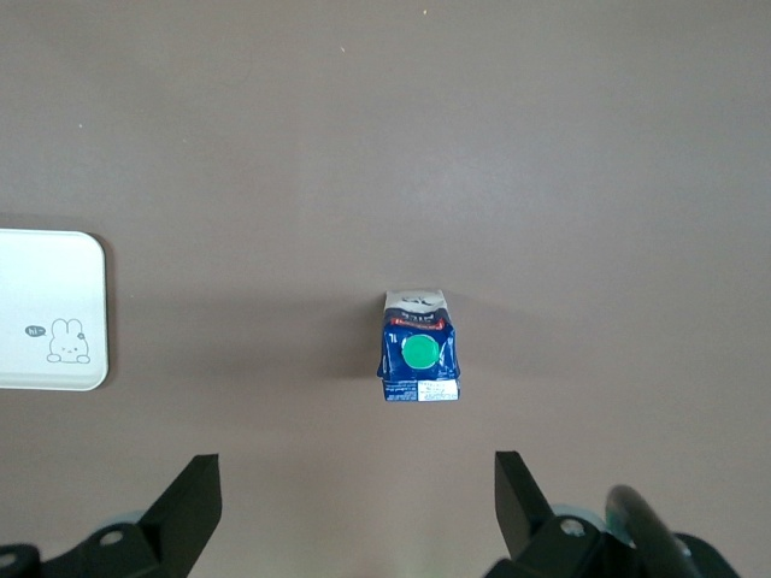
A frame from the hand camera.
Prompt: Distance from the end of the fingers to the milk @ <421, 349>, please. Report lengths in millimeters.
Response: 274 mm

